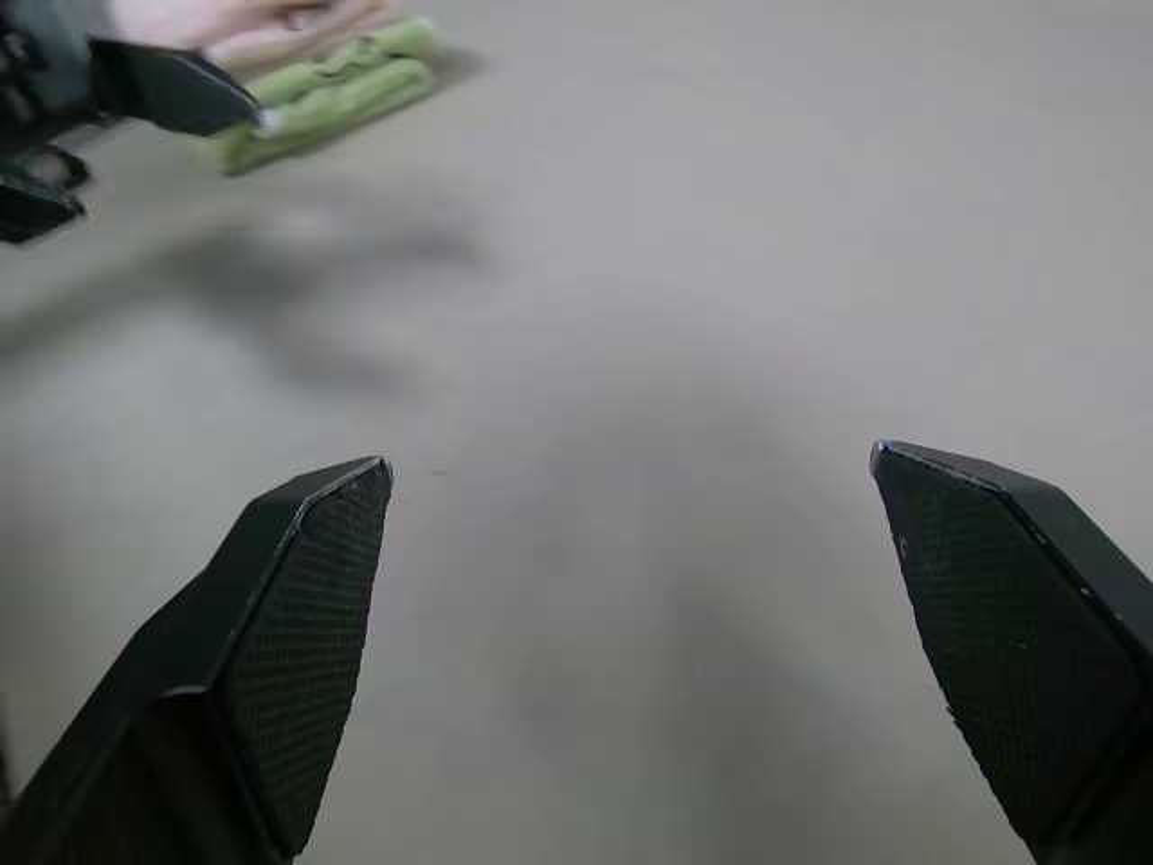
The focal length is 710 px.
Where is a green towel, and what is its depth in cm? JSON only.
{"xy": [326, 112], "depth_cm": 44.1}
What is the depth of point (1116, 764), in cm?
5.9
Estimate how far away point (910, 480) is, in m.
0.094
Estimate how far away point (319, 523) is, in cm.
7.7
